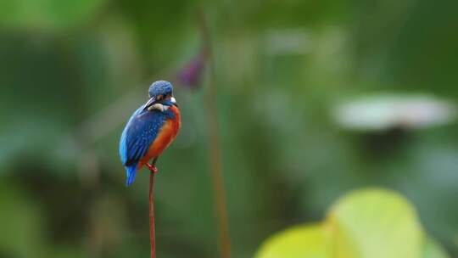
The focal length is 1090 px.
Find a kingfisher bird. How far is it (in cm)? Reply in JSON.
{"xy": [149, 130], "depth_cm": 106.4}
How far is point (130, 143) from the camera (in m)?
1.064
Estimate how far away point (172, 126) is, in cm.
105.4
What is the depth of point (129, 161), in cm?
105.1
